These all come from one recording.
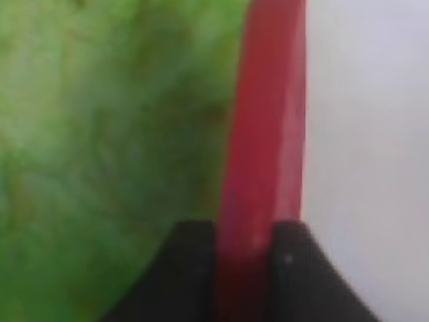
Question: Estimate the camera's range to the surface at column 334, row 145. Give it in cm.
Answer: 21.2 centimetres from the camera.

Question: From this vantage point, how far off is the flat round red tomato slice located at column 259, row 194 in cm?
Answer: About 11.0 centimetres from the camera.

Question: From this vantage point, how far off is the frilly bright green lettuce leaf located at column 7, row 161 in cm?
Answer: Roughly 19.5 centimetres.

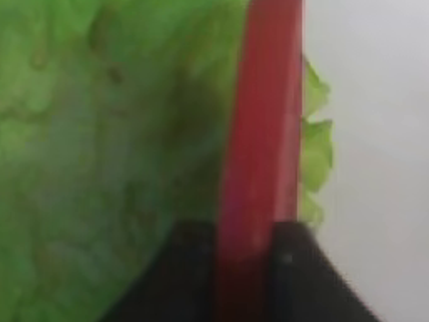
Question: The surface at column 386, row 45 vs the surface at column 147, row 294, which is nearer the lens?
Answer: The surface at column 147, row 294, it seems.

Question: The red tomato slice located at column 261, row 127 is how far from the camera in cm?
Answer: Its depth is about 11.5 centimetres.

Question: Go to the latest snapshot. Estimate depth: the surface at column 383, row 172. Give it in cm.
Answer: The depth is 21.6 centimetres.

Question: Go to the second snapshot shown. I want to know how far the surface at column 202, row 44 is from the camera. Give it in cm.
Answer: About 19.2 centimetres from the camera.

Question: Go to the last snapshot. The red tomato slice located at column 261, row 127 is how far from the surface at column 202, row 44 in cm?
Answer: About 8.1 centimetres apart.

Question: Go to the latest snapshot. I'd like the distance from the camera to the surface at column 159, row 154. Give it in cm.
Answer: Estimated at 20.0 centimetres.

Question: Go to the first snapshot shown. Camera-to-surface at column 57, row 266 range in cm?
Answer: 19.9 centimetres, roughly.

